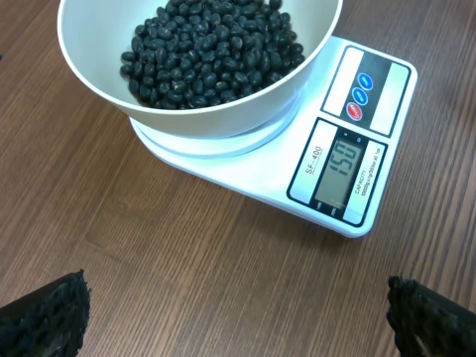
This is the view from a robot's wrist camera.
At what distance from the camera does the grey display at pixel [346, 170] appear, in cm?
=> Approx. 23.0 cm
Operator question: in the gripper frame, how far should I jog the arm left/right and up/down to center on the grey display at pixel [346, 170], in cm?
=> Right by 7.3 cm, down by 2.3 cm
